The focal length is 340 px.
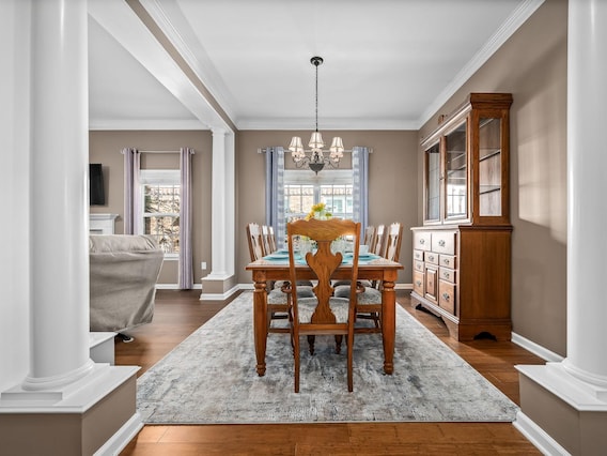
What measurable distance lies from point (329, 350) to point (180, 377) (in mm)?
1103

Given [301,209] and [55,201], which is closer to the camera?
[55,201]

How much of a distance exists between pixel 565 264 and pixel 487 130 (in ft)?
4.58

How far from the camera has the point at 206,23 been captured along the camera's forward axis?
10.1ft

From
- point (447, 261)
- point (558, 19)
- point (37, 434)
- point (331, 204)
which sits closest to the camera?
point (37, 434)

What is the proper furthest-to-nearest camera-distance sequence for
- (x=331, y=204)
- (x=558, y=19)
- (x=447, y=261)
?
(x=331, y=204), (x=447, y=261), (x=558, y=19)

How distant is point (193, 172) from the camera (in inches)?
234

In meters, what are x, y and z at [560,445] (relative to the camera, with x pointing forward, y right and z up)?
(1.31, 1.03, -0.87)

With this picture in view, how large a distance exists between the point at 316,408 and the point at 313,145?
2.68 m

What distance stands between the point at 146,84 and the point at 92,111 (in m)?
1.74

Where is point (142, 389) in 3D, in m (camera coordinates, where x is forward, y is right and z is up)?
(2.06, -0.96, -0.97)

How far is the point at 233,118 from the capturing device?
5542 millimetres

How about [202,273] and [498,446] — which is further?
[202,273]

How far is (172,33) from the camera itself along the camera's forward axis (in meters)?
3.12

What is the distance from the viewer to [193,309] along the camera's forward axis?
4266mm

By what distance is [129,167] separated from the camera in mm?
5903

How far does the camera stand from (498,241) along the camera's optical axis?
2910 mm

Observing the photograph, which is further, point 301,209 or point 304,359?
point 301,209

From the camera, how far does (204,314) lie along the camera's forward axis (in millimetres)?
4019

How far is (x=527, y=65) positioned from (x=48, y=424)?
3.81m

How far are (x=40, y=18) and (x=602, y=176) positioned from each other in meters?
2.33

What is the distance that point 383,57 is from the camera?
3.63 metres

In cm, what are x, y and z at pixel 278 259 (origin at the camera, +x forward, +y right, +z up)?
(264, -19, -25)
